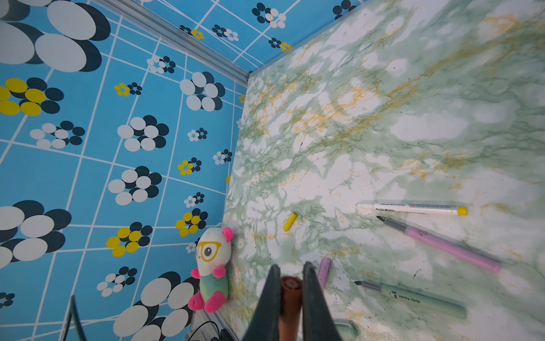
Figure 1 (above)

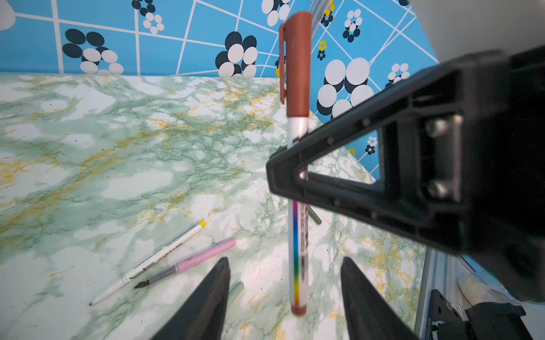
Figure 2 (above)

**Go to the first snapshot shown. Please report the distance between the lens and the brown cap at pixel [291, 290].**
Somewhere near 76mm.

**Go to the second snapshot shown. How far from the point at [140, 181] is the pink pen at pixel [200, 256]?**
My estimate is 139mm.

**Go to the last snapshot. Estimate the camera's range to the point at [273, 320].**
The depth is 256mm.

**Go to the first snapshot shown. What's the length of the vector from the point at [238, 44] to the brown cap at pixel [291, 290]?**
Approximately 667mm.

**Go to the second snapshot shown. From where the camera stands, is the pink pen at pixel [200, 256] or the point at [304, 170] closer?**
The point at [304, 170], by the look of it.

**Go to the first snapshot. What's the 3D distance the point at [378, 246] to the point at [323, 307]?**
About 246mm apart.

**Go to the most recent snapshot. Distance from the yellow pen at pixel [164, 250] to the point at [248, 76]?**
Estimated: 588mm.

